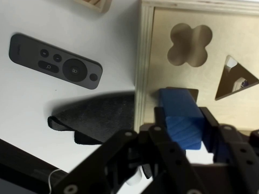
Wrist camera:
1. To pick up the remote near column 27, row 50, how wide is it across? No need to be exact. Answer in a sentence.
A gripper closing on the remote near column 27, row 50 needs an opening of about 48 millimeters.
